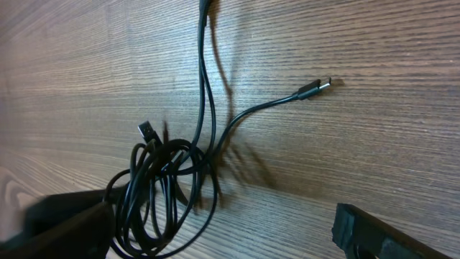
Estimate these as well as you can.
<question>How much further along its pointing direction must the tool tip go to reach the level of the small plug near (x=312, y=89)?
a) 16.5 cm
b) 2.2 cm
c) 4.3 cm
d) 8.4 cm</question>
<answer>d</answer>
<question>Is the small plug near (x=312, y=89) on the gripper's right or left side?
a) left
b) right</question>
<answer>b</answer>
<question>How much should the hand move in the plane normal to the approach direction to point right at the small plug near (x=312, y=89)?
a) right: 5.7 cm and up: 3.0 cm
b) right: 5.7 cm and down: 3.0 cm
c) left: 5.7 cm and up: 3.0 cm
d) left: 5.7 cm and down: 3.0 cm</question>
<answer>a</answer>
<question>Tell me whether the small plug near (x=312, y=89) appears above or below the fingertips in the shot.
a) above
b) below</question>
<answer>a</answer>
